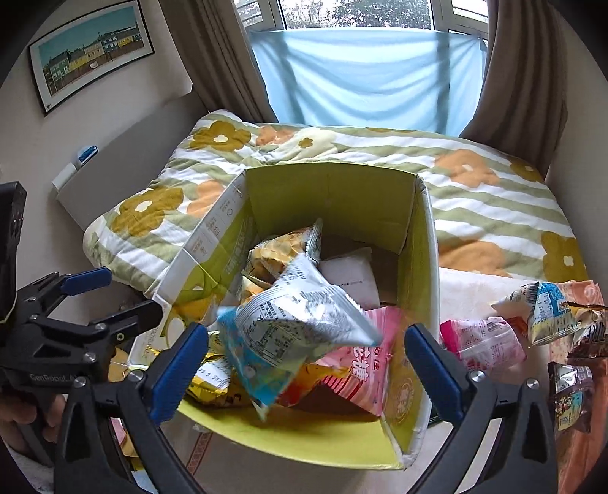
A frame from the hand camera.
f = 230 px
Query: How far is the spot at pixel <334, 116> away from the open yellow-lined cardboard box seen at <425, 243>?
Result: roughly 1374 mm
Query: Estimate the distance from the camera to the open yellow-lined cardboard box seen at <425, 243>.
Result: roughly 206 mm
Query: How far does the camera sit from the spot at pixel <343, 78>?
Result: roughly 1036 mm
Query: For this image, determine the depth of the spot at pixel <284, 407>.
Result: roughly 214 mm
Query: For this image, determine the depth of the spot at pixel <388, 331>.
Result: roughly 216 mm
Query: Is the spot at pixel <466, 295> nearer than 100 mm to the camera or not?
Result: no
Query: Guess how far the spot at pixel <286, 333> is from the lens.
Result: roughly 152 mm
